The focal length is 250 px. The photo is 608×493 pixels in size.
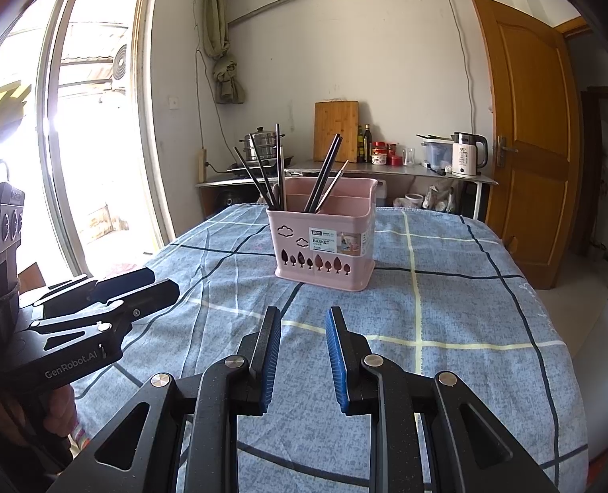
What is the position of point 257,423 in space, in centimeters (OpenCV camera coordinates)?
(-4.0, 15.1, 16.7)

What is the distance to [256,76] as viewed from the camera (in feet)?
4.983

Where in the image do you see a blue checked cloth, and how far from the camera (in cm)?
[462,305], 26.9 cm

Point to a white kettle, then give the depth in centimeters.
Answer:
(468,156), 97.3 centimeters

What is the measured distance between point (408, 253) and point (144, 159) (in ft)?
4.808

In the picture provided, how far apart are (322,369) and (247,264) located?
0.249m

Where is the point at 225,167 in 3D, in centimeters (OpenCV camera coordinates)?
(-59.9, -61.2, 174.7)

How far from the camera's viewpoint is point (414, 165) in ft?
4.735

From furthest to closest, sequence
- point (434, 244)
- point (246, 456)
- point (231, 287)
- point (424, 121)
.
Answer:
point (424, 121) > point (434, 244) > point (231, 287) > point (246, 456)

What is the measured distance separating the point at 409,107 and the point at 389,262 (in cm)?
144.7

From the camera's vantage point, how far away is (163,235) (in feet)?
4.575

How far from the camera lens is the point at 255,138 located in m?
1.422

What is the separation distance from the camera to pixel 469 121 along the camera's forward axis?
121.4 cm

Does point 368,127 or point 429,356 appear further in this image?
point 368,127

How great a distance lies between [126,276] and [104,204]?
4.166 meters

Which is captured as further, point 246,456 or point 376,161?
point 376,161

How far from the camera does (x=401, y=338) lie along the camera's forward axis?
0.241m

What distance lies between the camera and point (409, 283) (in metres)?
0.330

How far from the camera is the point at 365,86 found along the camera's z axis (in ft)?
4.461
